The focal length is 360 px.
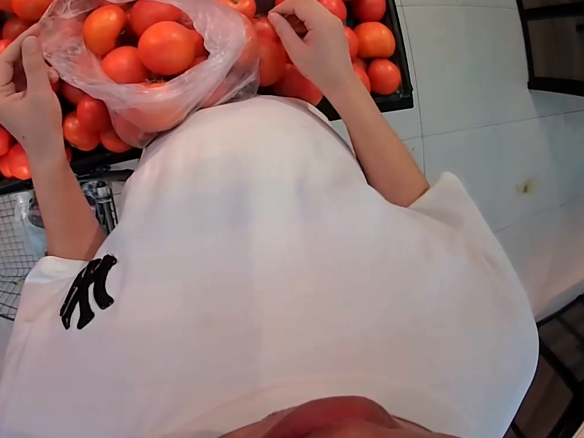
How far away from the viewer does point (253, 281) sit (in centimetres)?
23.0

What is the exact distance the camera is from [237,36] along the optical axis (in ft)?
1.112

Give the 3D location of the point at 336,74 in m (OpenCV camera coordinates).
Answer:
(0.057, -0.162, 0.391)

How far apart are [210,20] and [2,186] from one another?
52.6 centimetres

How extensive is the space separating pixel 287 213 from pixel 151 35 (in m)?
0.255

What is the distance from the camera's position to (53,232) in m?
0.332

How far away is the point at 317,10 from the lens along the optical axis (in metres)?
0.361

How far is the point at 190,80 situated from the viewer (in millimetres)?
331

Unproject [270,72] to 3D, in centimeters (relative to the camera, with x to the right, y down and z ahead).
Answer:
(-2.2, -19.1, 44.8)

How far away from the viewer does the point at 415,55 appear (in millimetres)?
1506

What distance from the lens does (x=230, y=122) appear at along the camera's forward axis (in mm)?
379

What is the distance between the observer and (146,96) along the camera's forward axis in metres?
0.315

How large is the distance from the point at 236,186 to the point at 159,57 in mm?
185

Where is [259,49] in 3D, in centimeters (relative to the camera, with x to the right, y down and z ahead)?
(-3.3, -21.2, 42.1)

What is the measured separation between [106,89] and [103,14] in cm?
13.4

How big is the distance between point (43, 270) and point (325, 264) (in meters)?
0.327

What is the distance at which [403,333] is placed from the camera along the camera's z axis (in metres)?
0.206
